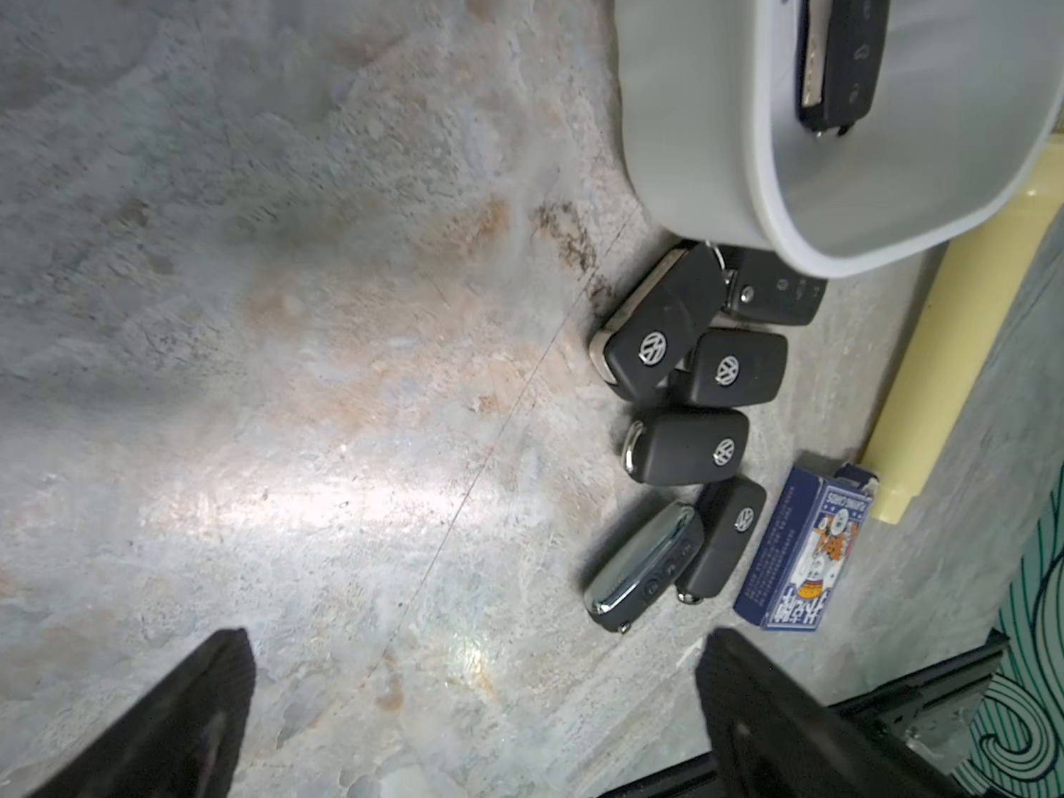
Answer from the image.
If the box at (817, 521) were knocked straight sideways toward the farther of the photo's left and right edges, which edge would it head for, right or left?
[1] right
[2] left
2
To group a napkin with the box at (817, 521), which side of the photo, right or left, should it be placed on?
[1] right
[2] left
1
